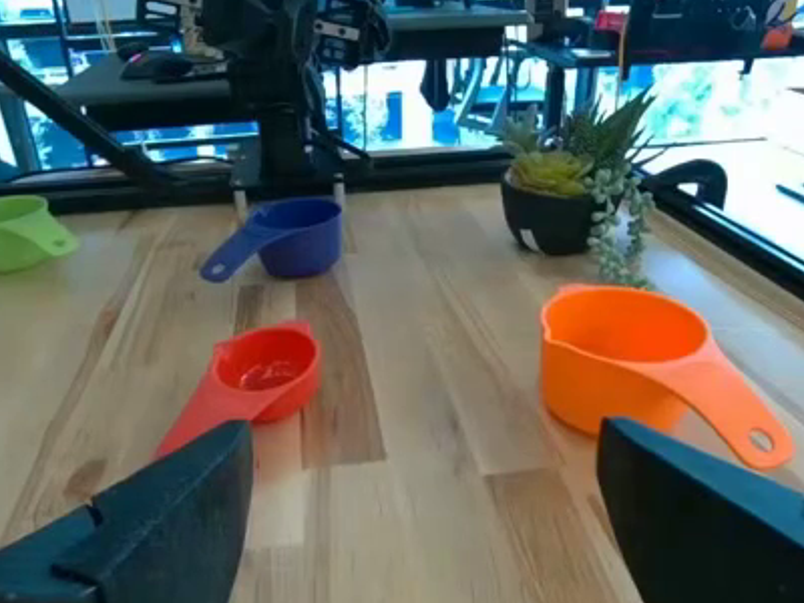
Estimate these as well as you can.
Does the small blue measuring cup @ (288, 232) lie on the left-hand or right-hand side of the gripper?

left

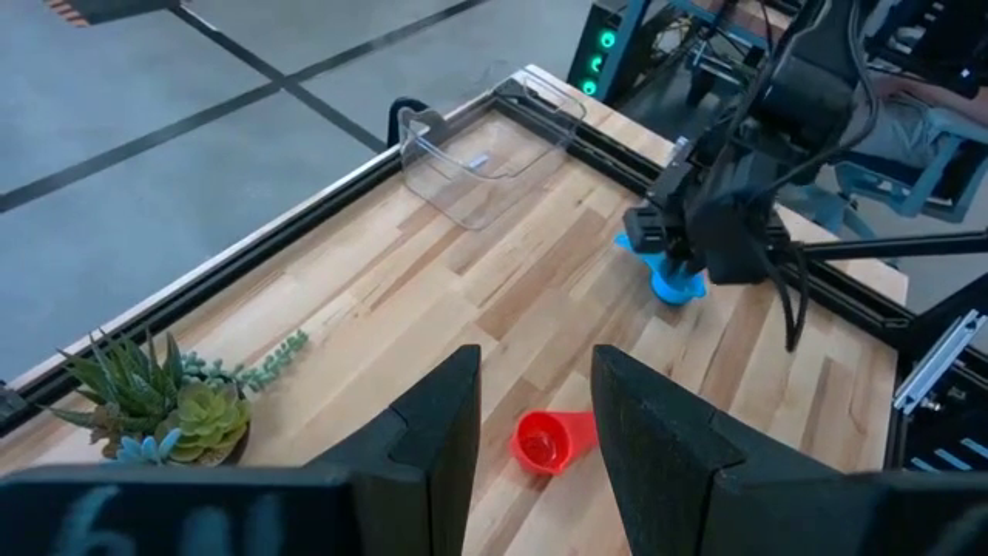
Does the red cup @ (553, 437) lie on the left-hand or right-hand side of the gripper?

right

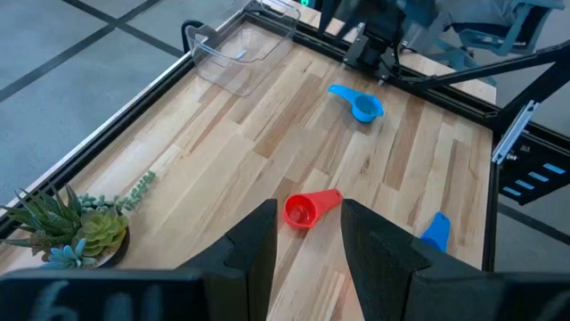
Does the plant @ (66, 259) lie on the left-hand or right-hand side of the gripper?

left

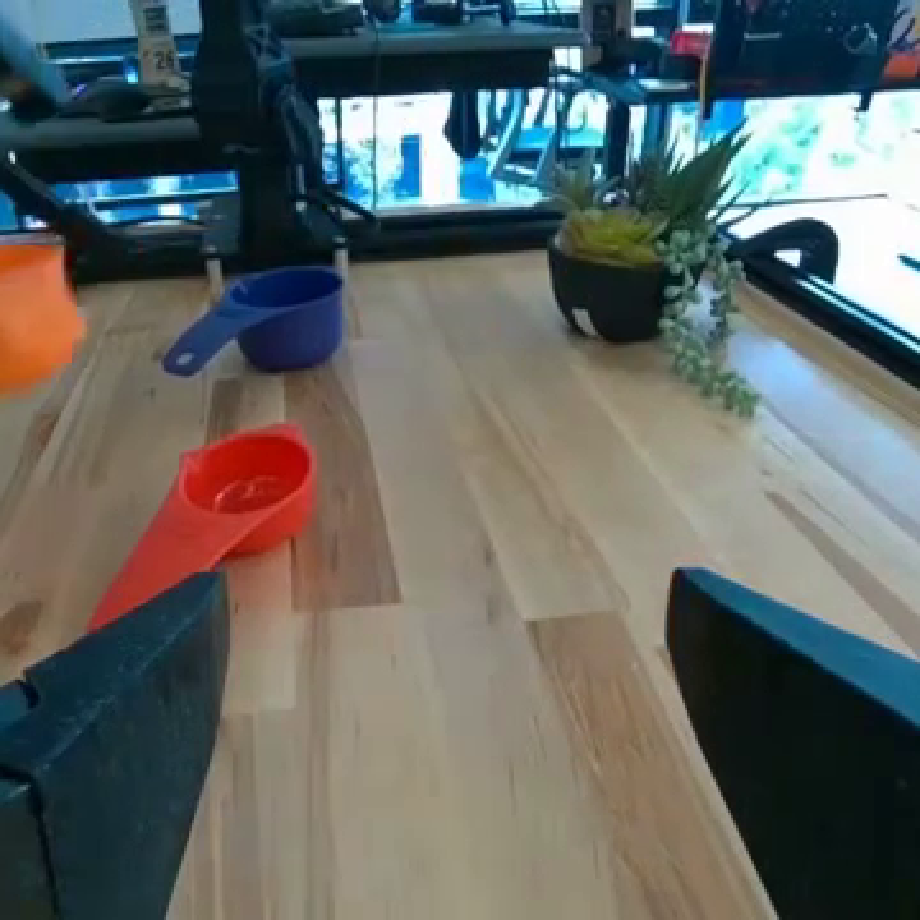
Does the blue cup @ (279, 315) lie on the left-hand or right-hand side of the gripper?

left

